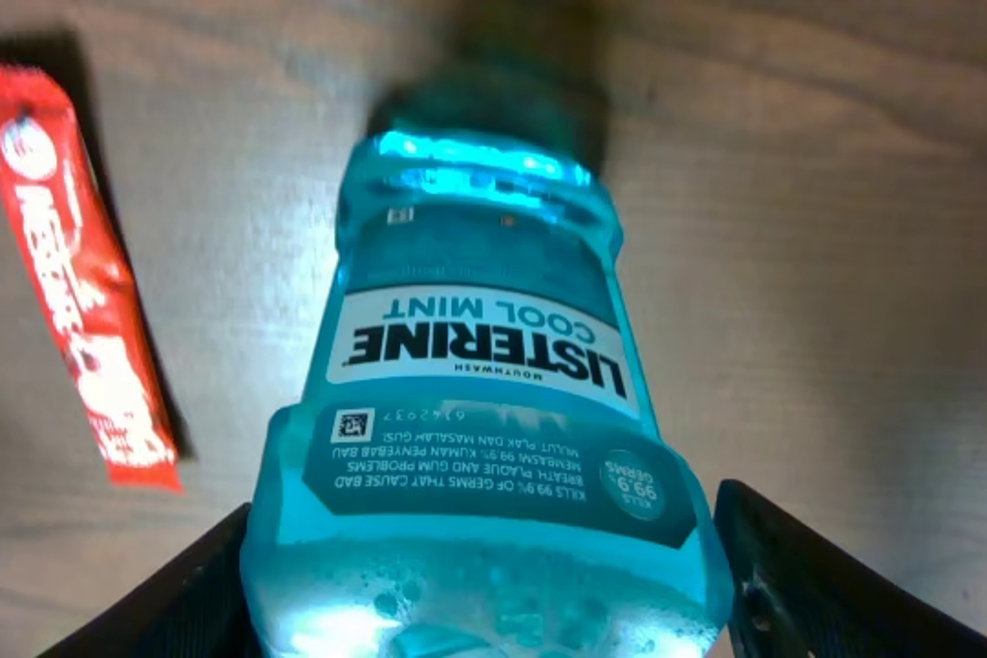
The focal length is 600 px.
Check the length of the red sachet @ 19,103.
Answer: approximately 150 millimetres
